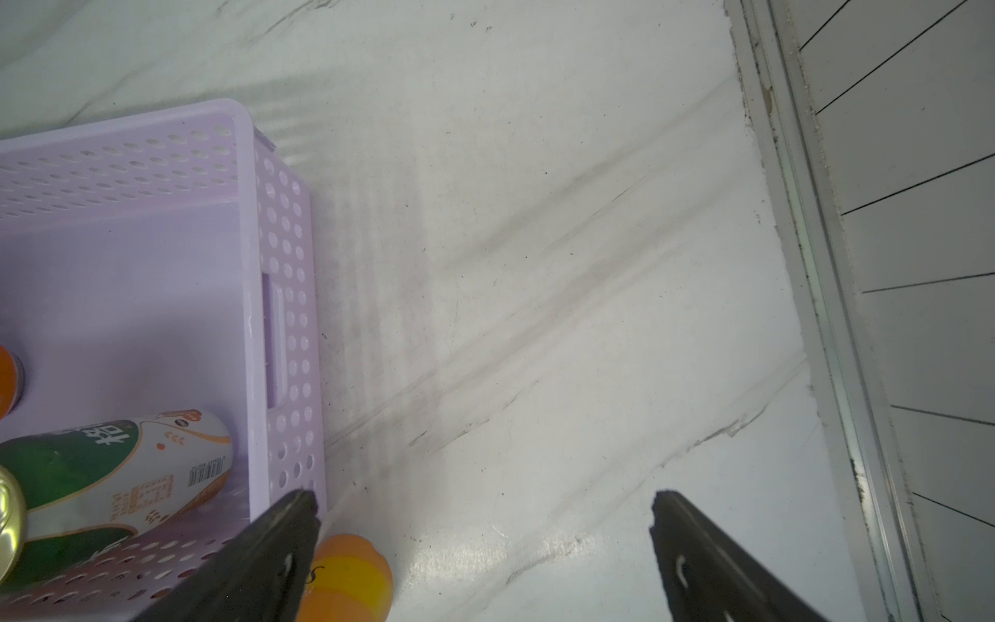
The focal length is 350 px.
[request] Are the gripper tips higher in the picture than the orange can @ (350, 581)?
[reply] yep
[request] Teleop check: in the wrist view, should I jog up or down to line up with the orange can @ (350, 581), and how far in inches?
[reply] down: 5.3 in
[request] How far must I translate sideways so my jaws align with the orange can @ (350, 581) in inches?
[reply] left: 3.1 in
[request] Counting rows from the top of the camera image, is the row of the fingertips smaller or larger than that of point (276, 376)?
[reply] larger
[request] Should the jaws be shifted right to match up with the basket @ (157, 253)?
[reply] nope
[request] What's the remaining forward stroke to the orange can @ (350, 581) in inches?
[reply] 2.1 in
